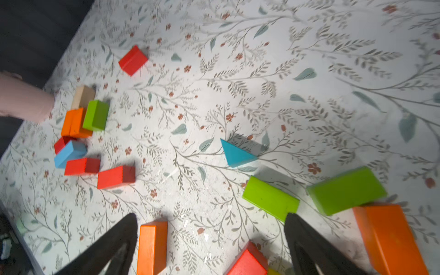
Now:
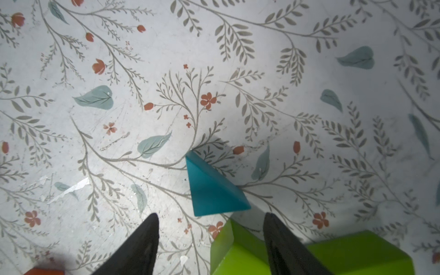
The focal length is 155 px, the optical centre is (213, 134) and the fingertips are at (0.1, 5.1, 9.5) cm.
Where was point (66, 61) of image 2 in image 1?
[167, 118]
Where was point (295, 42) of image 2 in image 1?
[268, 79]
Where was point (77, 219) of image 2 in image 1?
[173, 190]
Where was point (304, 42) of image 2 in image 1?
[273, 77]
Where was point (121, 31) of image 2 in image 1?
[188, 100]
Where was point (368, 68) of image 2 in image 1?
[313, 77]
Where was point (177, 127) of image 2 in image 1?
[216, 133]
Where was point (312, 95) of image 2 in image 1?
[284, 99]
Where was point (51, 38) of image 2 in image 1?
[162, 111]
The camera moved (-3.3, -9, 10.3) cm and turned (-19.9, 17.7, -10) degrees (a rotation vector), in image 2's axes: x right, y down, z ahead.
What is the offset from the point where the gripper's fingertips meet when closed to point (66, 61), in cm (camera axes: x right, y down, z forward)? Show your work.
Match in image 1: (167, 118)
Lens distortion: small
Without the rotation = (167, 118) rotated by (19.9, -17.7, 10) degrees = (107, 35)
Shift in x = 107 - 66 = 41 px
Pixels from centre = 107 - 213 = -106 px
Depth = (focal length * move right - pixels from centre * move ahead) / shift = (155 * (-3.3) - (-106) * 10.3) / 41 = (-511.5 - (-1091.8)) / 41 = 580.3 / 41 = 14.2 cm
Right of the camera ≈ -13.5 cm
Down from the camera ≈ -6.2 cm
From the fingertips = (right, down, depth) - fingertips = (-13.5, -6.2, 14.2) - (0.1, 5.1, 9.5) = (-13.6, -11.3, 4.7) cm
If I closed now, would that point be between the fingertips? no
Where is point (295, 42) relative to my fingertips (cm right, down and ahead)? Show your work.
Match in image 1: (268, 79)
Lens distortion: small
Without the rotation = (268, 79) rotated by (19.9, -17.7, 10) degrees = (238, 23)
Shift in x = 238 - 295 = -57 px
Pixels from centre = 238 - 213 = 25 px
Depth = (focal length * move right - pixels from centre * move ahead) / shift = (155 * (-3.3) - 25 * 10.3) / (-57) = (-511.5 - 257.5) / (-57) = -769 / (-57) = 13.5 cm
Right of the camera ≈ 7.2 cm
Down from the camera ≈ -7.5 cm
From the fingertips = (right, down, depth) - fingertips = (7.2, -7.5, 13.5) - (0.1, 5.1, 9.5) = (7.1, -12.6, 4.0) cm
If I closed now, would that point be between the fingertips? no
